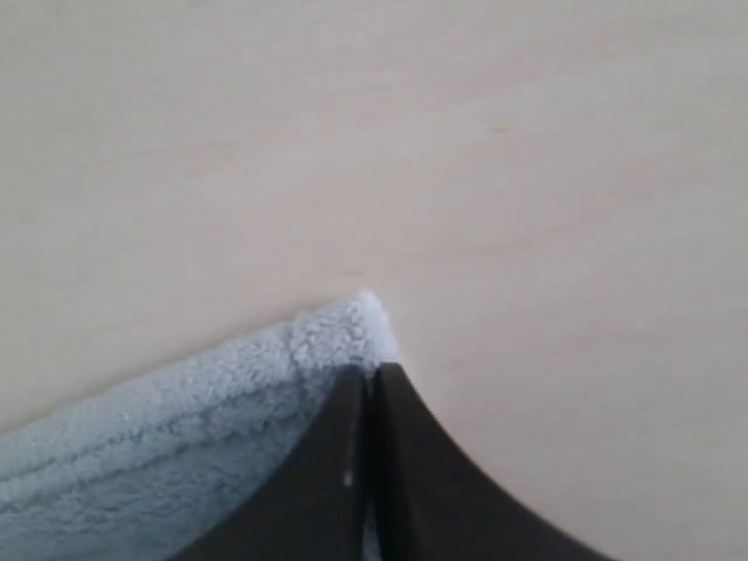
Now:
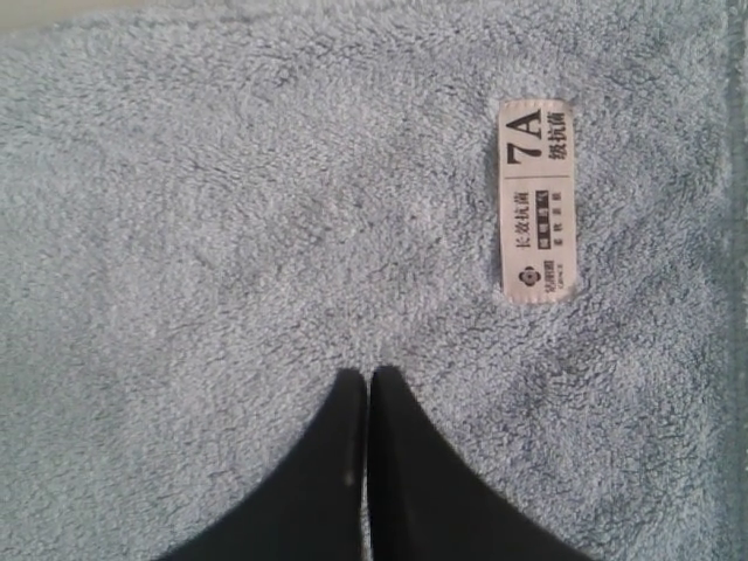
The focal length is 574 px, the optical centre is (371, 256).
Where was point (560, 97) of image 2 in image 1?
out of view
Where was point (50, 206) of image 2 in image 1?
out of view
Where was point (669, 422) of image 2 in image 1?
out of view
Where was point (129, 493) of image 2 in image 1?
out of view
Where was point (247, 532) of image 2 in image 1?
on the gripper
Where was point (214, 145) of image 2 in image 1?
out of view
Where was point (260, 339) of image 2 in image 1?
out of view
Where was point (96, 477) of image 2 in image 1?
out of view
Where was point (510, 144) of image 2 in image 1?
out of view
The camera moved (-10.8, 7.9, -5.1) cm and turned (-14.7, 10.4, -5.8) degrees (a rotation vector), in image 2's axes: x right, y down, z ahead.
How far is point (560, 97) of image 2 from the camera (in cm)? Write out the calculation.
Match in image 1: out of view, so can't triangulate
Depth by eye ≈ 16.6 cm
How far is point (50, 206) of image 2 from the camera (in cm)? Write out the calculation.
Match in image 1: out of view, so can't triangulate
Depth by eye ≈ 17.9 cm
